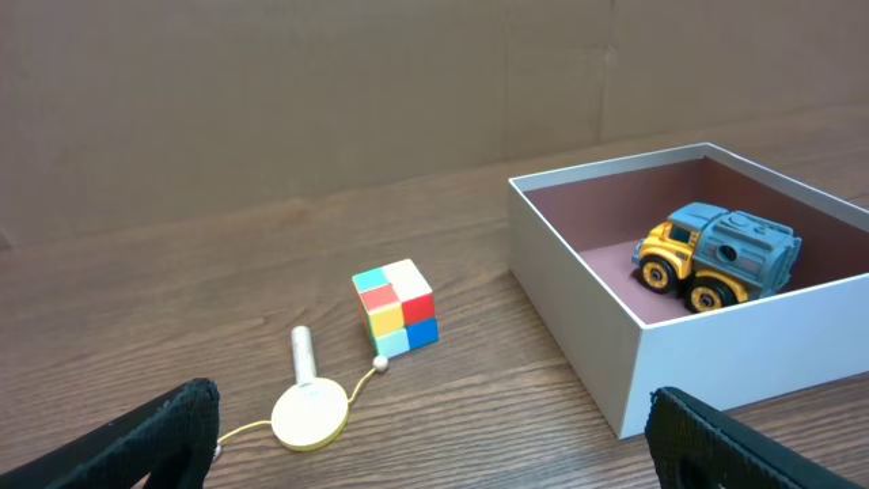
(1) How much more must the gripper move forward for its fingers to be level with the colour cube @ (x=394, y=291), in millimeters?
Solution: 206mm.
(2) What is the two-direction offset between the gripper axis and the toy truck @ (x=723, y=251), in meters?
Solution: Right by 0.208m, down by 0.071m.
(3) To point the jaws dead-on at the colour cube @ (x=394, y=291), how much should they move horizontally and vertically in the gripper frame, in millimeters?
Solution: Left by 30mm, down by 100mm.
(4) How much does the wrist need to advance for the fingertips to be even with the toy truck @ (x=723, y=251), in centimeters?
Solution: 21.3cm.
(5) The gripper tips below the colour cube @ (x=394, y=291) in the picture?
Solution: Yes.
